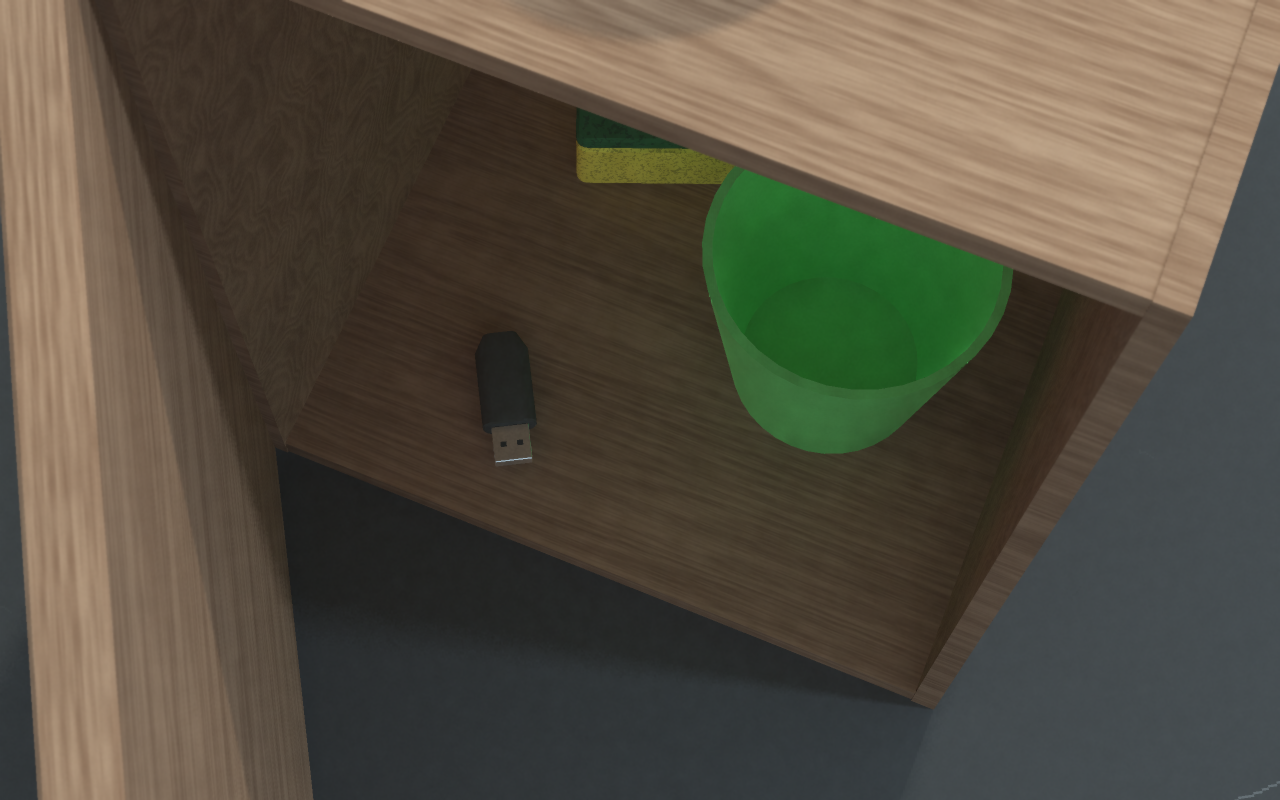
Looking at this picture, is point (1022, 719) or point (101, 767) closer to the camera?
point (101, 767)

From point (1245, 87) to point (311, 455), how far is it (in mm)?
373

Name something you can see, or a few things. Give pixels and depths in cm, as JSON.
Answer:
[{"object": "plug", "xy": [506, 396], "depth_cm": 68.9}]

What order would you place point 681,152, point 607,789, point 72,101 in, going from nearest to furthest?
point 72,101 → point 607,789 → point 681,152

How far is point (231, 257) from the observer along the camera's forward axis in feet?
1.88

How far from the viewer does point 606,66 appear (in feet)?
1.31

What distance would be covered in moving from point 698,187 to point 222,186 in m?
0.22

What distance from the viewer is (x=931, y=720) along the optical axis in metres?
0.67

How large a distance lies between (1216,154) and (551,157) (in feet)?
1.20

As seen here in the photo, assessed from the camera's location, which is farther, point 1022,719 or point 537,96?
point 537,96

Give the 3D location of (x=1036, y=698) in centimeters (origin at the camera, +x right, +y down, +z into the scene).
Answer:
(12.4, 9.3, 67.5)

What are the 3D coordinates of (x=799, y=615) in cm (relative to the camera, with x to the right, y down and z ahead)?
(5.0, 6.8, 67.6)

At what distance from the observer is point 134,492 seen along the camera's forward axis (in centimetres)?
40.3

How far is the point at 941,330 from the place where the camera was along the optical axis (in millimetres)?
680

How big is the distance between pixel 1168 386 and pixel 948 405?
76mm

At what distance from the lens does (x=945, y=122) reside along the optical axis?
0.40 meters

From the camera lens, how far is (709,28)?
15.88 inches

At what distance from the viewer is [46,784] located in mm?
350
